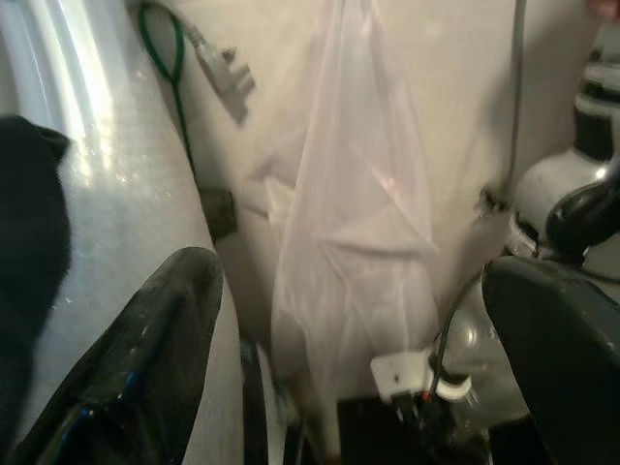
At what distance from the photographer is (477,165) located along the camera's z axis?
45.0cm

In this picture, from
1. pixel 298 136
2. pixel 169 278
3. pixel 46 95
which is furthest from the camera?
pixel 298 136

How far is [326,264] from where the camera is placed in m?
0.483

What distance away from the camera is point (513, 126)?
0.427 meters

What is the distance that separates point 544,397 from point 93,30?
256 millimetres

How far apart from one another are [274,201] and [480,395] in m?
0.295

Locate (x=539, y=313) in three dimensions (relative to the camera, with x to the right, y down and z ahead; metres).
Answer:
(0.045, 0.016, 0.079)

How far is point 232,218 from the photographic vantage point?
0.489m

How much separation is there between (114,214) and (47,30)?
0.098 meters

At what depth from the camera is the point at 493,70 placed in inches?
15.60

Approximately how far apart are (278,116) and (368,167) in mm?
108

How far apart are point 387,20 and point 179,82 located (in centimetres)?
21.1

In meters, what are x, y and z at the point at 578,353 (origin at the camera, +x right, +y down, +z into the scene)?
(0.047, 0.022, 0.069)

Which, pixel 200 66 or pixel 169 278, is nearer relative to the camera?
pixel 169 278

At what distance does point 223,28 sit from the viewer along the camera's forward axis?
0.370m

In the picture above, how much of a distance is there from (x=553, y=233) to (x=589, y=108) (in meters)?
0.092

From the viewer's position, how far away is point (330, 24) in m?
0.359

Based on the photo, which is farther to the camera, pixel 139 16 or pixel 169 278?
pixel 139 16

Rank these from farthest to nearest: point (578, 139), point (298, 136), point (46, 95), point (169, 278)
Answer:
point (298, 136) > point (578, 139) > point (46, 95) > point (169, 278)

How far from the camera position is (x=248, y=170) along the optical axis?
45.5cm

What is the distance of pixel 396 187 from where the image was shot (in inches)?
16.96

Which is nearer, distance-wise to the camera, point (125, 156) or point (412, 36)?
point (125, 156)

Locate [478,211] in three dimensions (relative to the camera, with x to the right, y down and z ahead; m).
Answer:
(0.204, -0.024, 0.487)
